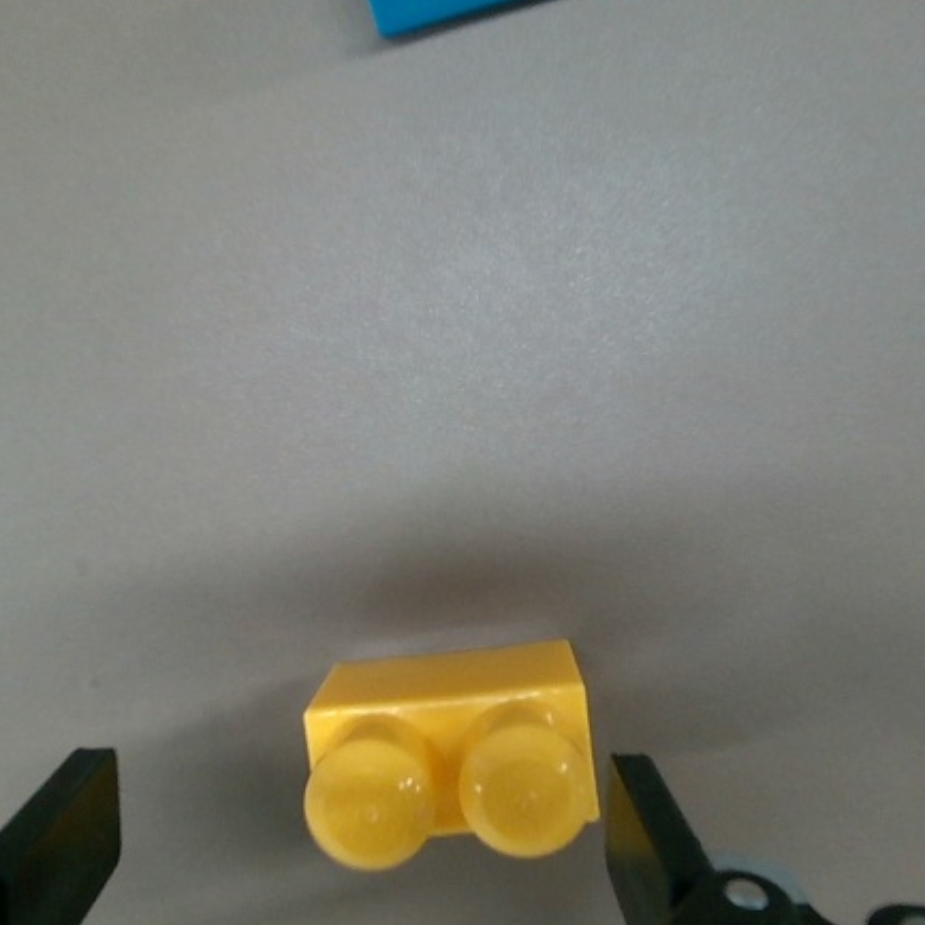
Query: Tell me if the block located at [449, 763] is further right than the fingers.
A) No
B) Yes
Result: B) Yes
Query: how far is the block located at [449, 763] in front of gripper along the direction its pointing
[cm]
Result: 1.2 cm
